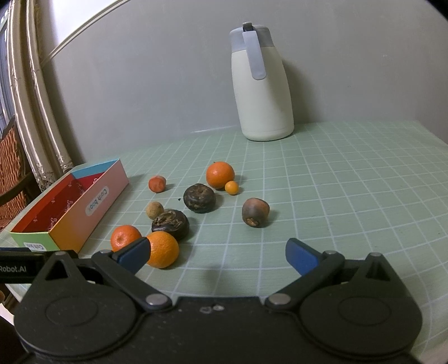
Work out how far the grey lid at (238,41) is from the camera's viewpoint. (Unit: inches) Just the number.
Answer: 14.1
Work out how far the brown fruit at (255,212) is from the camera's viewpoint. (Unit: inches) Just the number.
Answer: 8.6
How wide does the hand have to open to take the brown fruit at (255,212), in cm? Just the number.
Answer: 3.0
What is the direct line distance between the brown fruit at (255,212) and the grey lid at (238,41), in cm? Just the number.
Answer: 36.8
